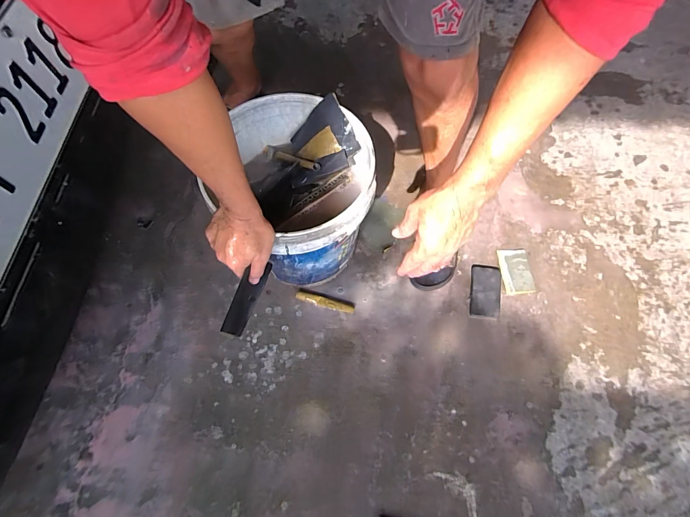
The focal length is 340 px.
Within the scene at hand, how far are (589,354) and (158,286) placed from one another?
3.343ft

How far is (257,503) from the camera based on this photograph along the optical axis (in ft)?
2.149

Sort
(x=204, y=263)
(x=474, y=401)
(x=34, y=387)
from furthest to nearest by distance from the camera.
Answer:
1. (x=204, y=263)
2. (x=474, y=401)
3. (x=34, y=387)

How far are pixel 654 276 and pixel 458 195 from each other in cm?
79.3

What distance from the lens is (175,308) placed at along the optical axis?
80.0 cm

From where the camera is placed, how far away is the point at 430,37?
429mm

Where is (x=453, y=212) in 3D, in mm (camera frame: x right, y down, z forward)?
(132, -56, 414)

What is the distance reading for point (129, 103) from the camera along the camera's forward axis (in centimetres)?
31.2

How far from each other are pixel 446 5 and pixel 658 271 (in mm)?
873

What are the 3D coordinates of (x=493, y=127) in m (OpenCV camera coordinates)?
(0.156, -0.137, 0.354)

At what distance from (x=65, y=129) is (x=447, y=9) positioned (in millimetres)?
553

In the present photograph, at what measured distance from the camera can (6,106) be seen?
41.1 cm

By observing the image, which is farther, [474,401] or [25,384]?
[474,401]

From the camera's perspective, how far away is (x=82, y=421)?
69.5 cm

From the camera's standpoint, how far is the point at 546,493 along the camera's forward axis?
668mm

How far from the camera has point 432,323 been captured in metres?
0.794

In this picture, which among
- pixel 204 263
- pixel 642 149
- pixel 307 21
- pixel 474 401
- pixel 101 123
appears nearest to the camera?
pixel 101 123

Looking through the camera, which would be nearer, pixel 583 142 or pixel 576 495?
pixel 576 495

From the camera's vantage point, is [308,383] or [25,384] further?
[308,383]

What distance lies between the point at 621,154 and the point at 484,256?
565 millimetres

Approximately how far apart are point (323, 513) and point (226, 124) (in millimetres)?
696

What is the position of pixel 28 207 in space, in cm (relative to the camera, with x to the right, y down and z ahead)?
(-41.2, -6.6, 44.0)

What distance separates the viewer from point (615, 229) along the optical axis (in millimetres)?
902
